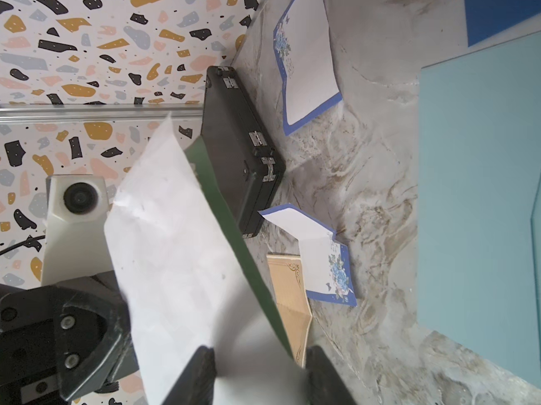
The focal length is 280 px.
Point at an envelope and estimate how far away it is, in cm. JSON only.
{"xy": [526, 241], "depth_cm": 19.2}
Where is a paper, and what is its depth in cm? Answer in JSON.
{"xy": [312, 93], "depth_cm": 37.6}
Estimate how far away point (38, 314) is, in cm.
17.4
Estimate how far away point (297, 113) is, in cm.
40.7
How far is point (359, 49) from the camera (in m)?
0.303
